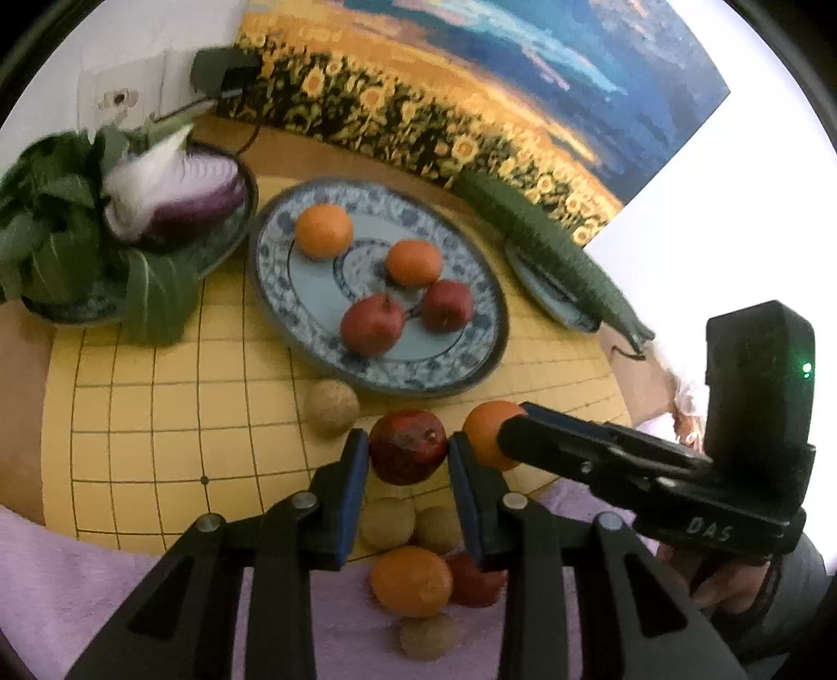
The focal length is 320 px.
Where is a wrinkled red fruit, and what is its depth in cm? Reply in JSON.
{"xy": [408, 442], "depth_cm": 11.3}
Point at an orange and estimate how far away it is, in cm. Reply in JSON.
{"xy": [411, 579], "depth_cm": 9.6}
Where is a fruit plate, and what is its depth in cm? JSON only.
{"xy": [306, 296], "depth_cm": 16.6}
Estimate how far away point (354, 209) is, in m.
0.217
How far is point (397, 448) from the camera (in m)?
0.113
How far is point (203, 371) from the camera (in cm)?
12.9
